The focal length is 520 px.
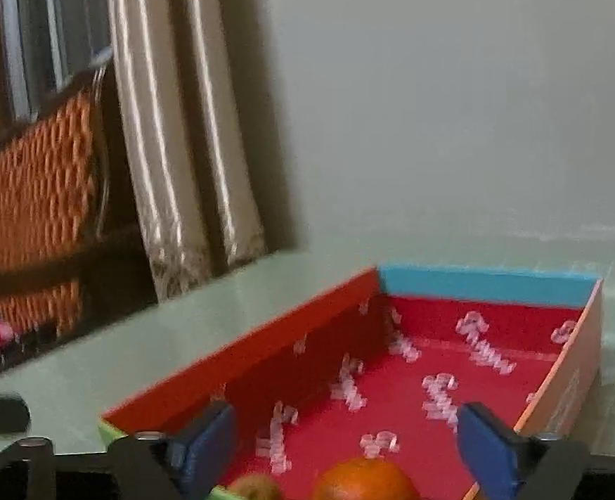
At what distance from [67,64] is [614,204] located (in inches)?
58.48

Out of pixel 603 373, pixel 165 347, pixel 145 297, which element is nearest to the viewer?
pixel 603 373

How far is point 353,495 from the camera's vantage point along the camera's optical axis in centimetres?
17.6

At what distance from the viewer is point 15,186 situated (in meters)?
1.219

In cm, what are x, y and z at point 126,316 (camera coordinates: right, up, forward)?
(-31.2, -11.0, 86.3)

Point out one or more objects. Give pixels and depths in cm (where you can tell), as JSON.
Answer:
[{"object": "smaller fruit", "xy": [259, 491]}, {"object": "shallow cardboard box", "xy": [580, 354], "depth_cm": 22.8}, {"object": "large orange", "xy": [363, 496], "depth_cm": 17.5}]

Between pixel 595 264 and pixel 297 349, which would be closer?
pixel 297 349

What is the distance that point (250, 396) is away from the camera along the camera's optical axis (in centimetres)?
28.9

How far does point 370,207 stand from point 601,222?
30.8cm

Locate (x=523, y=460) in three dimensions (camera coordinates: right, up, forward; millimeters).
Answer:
(40, -39, 87)

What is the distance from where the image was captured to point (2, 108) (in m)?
1.724

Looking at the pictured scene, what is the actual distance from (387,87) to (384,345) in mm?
386

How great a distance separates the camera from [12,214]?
4.018ft

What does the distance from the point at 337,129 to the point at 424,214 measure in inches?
6.74

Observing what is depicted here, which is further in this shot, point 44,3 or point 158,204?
point 44,3

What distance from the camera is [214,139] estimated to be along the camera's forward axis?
29.09 inches

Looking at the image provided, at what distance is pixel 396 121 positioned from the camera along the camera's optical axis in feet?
2.124

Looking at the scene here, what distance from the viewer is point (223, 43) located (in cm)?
72.9
